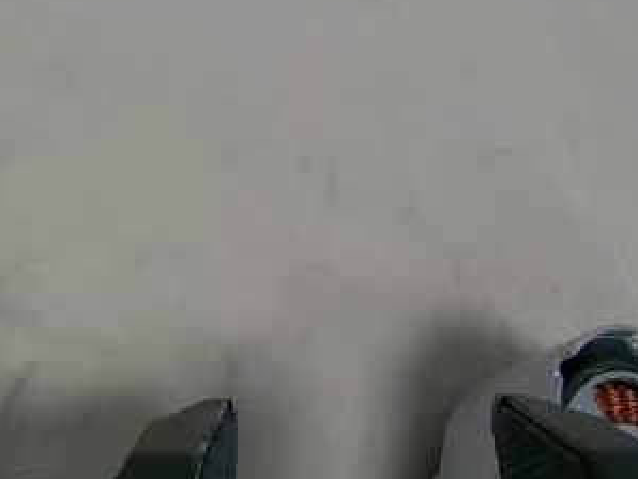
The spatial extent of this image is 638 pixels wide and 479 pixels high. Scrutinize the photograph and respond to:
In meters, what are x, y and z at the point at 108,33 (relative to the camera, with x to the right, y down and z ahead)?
(-0.038, -0.037, 0.155)

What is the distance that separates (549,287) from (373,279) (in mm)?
64

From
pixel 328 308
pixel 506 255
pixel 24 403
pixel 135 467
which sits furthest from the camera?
pixel 506 255

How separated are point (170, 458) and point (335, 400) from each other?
0.212 feet

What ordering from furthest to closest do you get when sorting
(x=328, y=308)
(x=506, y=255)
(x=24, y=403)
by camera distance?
(x=506, y=255) → (x=328, y=308) → (x=24, y=403)

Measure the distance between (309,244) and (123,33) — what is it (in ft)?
0.17

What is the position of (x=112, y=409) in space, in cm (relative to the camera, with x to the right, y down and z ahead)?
(-2.9, 2.4, 11.6)

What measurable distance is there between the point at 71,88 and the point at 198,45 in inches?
1.35

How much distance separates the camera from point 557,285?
0.22 m

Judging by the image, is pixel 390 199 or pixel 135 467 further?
pixel 390 199

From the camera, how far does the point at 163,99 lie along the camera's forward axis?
0.16 meters

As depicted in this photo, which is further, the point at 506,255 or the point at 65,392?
the point at 506,255

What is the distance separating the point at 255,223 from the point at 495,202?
0.267ft

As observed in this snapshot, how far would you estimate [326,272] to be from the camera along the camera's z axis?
159 mm

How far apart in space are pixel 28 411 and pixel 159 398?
20 millimetres

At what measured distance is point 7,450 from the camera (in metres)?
0.10

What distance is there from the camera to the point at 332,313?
155 mm

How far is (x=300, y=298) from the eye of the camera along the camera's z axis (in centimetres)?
15.2

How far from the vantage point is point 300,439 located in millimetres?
135

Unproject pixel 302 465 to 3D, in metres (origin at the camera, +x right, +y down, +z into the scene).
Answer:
(-0.003, 0.036, 0.133)

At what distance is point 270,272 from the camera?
150 millimetres

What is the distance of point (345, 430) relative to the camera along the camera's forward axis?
0.14 metres

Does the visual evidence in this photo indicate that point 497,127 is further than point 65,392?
Yes
